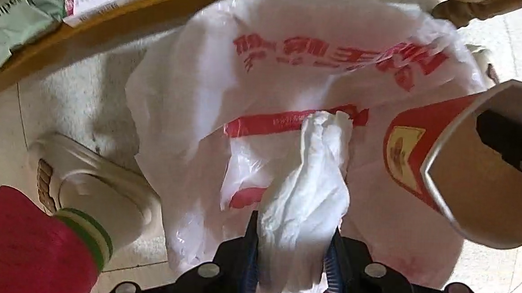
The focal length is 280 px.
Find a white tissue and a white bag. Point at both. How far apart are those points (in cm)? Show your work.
White tissue: at (306, 203), depth ≈ 9.4 cm
White bag: at (253, 63), depth ≈ 22.7 cm
Gap across the image ≈ 10.0 cm
Depth gap = 22.7 - 9.4 = 13.3 cm
Straight-line distance = √(gap across the image² + depth gap²) = √(10.0² + 13.3²) = 16.6 cm
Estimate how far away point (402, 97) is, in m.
0.249
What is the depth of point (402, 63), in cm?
21.6
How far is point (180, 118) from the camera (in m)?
0.147
